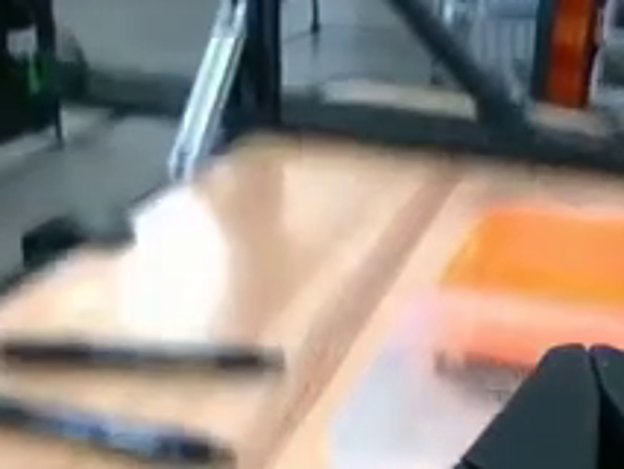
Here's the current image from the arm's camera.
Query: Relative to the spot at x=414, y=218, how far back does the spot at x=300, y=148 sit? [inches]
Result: 5.1 inches
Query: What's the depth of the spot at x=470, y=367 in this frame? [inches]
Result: 17.4 inches
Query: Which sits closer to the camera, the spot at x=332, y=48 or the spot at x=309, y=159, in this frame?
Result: The spot at x=309, y=159
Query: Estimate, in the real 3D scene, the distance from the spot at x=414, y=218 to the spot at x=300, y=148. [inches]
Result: 6.3 inches
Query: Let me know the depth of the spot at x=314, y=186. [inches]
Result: 26.3 inches
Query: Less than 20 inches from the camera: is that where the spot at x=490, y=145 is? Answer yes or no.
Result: No
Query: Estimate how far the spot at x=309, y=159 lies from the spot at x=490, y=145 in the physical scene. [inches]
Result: 5.4 inches
